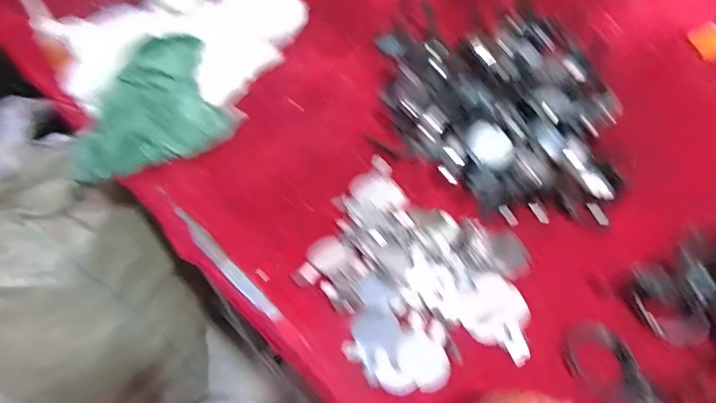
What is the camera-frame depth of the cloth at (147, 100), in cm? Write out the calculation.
Edges: (77, 181), (227, 109)
Actual size across the line of sight ≈ 26.7 cm
Apparent size = √((227 − 77)² + (181 − 109)²) = 166 px
Focal length ≈ 450 px
Depth = focal length × actual size / apparent size = 450 × 26.7 / 166 = 72.4 cm
